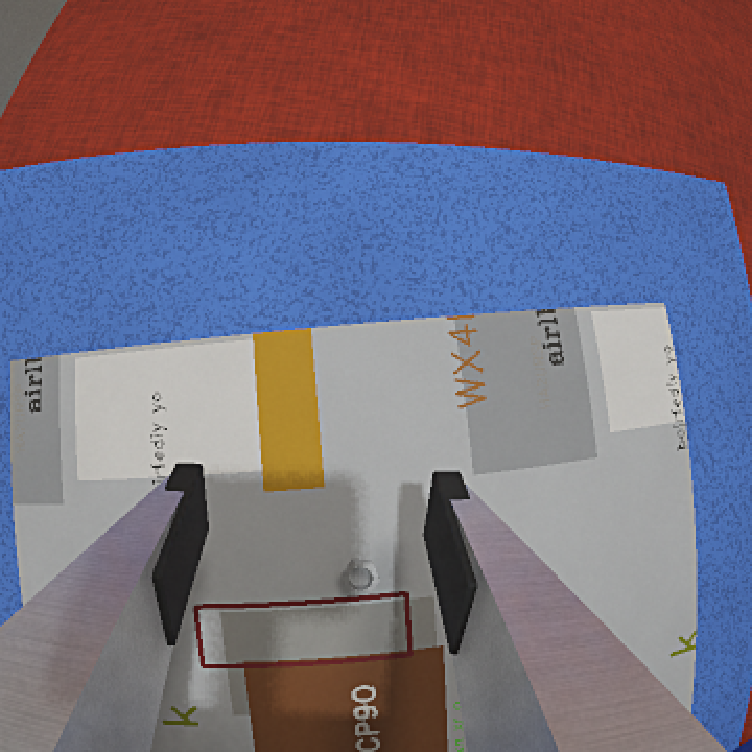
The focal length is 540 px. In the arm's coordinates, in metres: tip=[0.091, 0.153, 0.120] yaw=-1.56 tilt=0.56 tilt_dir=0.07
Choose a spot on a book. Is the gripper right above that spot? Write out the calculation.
Book: pixel (356, 485)
Spot straight below the gripper: (321, 495)
Offset right in the picture ≈ 0.010 m
Offset up in the picture ≈ 0.003 m
Picture right, in the arm's axes = (cos(yaw), sin(yaw)) = (cos(-1.56), sin(-1.56)) = (0.011, -1.000)
Picture up, in the arm's axes = (-sin(yaw), cos(yaw)) = (1.000, 0.011)
Move = offset right · picture right + offset up · picture up = 0.010 · (0.011, -1.000) + 0.003 · (1.000, 0.011) = (0.003, -0.010) m
Goal = tip + move = (0.091, 0.153) + (0.003, -0.010) = (0.094, 0.143) m
Distance to move = √(0.003² + (-0.010)²) = 0.010 m
Lined up (within 0.02 m)? 0.010 < 0.02, so yes
